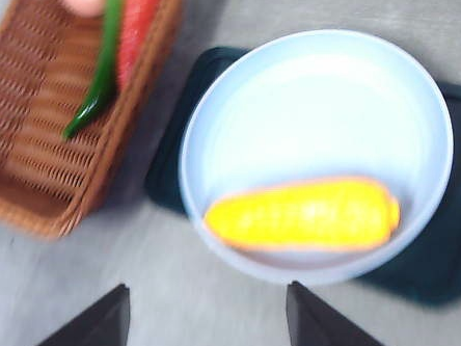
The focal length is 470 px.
Input: Would shifting the green pepper at (100,78) to the left, in the camera's view, reduce its clearance from the corn?
A) no B) yes
Output: A
Input: If the picture were reflected across its vertical centre line, is the corn then to the left or right of the green pepper at (100,78)?
A) right B) left
Output: B
Input: Reading the picture as a north-up map, is the green pepper at (100,78) further north than the corn?
A) no B) yes
Output: B
Input: Compared with the spot now at the image centre, does the basket at (23,105) slip out of the picture earlier or later when the camera turns right?
A) later B) earlier
Output: B
Input: Once the picture is rotated 180 degrees, which would have the smaller top-origin y pixel value, the corn or the green pepper at (100,78)?
A) the green pepper B) the corn
Output: B
